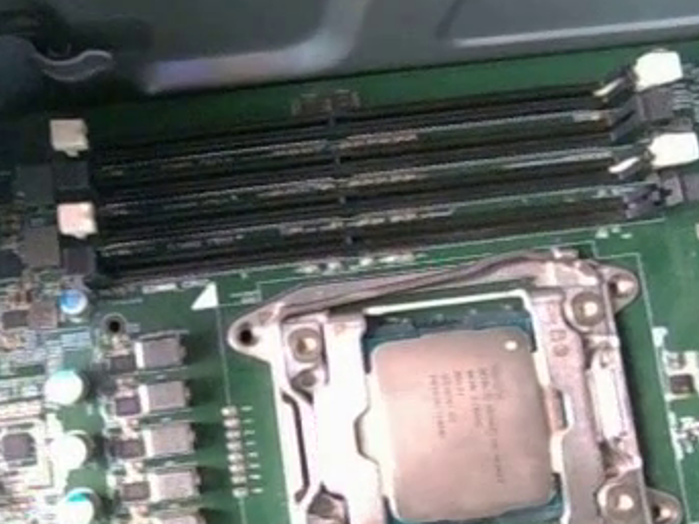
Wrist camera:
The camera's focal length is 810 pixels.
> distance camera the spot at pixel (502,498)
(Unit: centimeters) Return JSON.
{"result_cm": 18.9}
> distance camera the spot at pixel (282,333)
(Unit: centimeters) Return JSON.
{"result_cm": 19.2}
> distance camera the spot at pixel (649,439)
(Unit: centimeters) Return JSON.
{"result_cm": 20.5}
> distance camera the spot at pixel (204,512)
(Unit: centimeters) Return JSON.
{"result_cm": 18.7}
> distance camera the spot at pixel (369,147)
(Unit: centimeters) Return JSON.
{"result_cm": 20.7}
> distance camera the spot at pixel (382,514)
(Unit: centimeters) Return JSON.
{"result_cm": 18.6}
